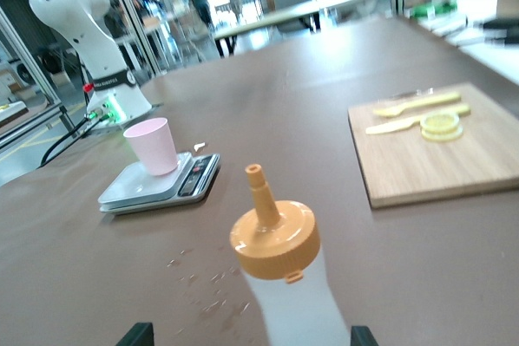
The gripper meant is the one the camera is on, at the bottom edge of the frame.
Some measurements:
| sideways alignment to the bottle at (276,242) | 1.1 centimetres right |
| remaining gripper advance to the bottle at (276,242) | 2.6 centimetres |
